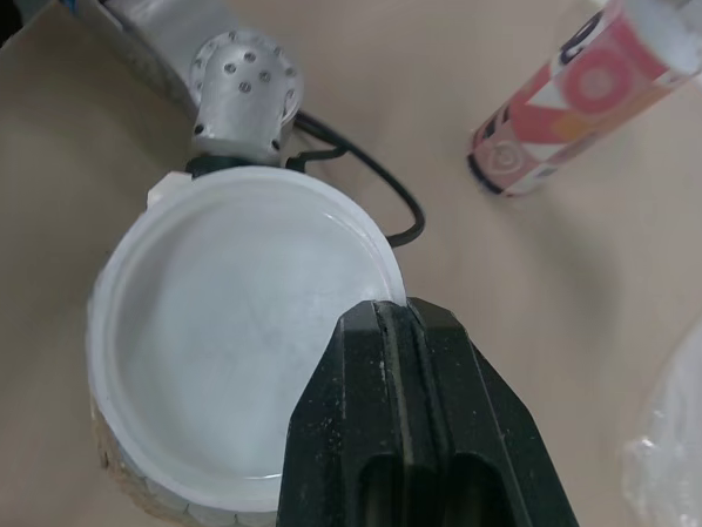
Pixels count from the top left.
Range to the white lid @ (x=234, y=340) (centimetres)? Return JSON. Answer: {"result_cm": 10.6}
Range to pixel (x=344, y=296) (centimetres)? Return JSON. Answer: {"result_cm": 10.7}
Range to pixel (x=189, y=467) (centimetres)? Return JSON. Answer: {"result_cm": 9.1}
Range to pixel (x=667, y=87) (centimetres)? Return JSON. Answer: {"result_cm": 26.6}
